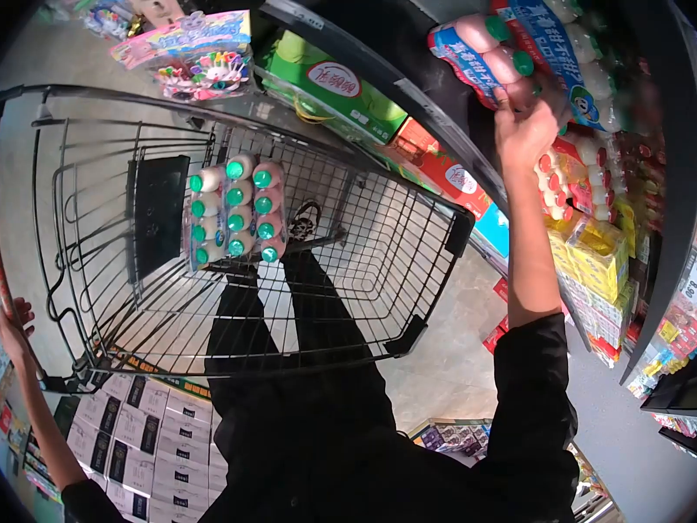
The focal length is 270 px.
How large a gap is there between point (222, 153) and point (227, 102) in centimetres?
38.5

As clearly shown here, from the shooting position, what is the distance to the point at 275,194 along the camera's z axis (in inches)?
19.96

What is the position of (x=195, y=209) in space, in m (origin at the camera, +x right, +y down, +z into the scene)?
(-0.309, -0.106, 0.472)

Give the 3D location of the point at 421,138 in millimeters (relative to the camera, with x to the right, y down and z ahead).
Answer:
(167, -285, 559)

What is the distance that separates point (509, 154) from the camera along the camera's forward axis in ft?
0.84

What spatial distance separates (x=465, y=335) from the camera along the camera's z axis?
1661mm

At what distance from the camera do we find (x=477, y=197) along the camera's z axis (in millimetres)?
663

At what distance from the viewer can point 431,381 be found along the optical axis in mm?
1786

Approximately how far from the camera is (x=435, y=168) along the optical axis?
596 millimetres

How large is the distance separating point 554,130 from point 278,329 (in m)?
1.11

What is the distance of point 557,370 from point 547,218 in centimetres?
35.3

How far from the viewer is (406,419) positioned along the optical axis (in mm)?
1871

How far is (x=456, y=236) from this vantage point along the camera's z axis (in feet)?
1.43

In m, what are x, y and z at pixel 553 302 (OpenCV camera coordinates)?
(0.233, 0.046, 0.237)

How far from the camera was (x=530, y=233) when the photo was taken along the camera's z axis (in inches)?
9.92

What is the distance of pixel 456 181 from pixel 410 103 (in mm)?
348

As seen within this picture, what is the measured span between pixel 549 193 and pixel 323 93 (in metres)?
0.48
